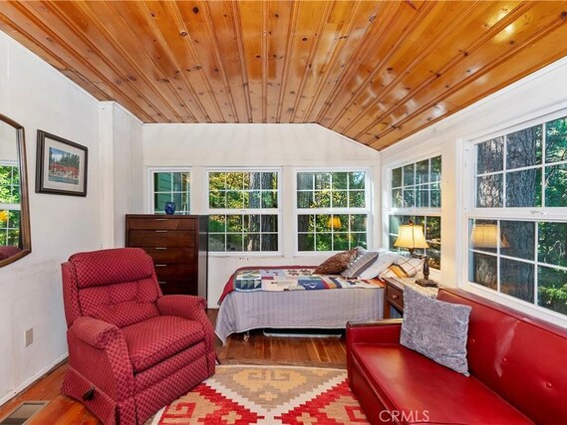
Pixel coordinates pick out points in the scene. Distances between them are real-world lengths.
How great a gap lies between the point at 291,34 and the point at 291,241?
8.46 ft

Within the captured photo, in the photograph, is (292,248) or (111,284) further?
(292,248)

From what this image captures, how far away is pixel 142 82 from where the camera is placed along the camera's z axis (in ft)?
8.05

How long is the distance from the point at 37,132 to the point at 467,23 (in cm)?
285

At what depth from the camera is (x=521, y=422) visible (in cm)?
125

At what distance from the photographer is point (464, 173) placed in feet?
7.86

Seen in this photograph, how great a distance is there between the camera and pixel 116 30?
67.5 inches

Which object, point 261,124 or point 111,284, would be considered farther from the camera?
point 261,124

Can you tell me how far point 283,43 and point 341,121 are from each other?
1665 millimetres

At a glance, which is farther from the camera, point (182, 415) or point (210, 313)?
point (210, 313)

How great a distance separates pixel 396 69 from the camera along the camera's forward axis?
2067 mm

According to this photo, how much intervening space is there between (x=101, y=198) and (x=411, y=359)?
119 inches

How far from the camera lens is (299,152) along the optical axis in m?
3.86

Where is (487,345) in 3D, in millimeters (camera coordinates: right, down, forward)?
(1048, 688, 1537)

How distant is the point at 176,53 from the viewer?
1988 millimetres

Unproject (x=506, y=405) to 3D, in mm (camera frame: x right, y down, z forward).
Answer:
(1005, 874, 1353)

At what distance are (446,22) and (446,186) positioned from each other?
140 centimetres

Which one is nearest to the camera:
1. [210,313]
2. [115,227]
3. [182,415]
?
[182,415]

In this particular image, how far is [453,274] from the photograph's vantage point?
97.8 inches

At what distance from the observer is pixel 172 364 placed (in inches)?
71.4

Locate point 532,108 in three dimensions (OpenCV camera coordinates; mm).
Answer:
(1458, -608, 1764)

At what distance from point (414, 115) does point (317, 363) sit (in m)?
2.34

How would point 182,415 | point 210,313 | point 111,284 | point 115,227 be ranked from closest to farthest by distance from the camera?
1. point 182,415
2. point 111,284
3. point 115,227
4. point 210,313
